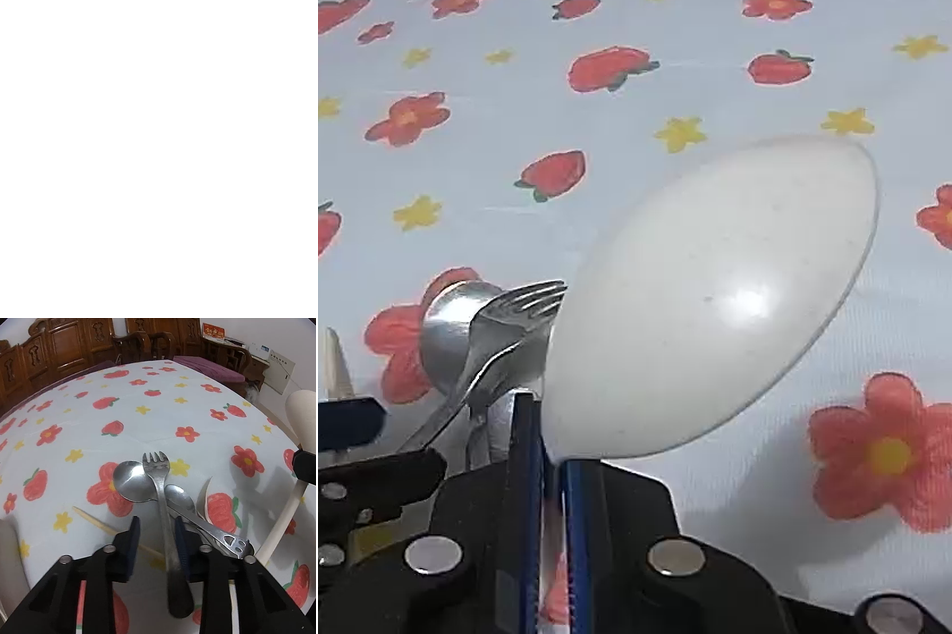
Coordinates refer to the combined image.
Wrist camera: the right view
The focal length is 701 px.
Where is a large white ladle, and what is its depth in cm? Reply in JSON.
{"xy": [715, 299], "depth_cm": 9.7}
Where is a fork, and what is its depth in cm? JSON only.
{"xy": [499, 334], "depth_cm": 24.6}
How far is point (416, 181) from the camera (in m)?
0.370
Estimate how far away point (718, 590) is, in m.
0.071
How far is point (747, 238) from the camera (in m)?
0.099
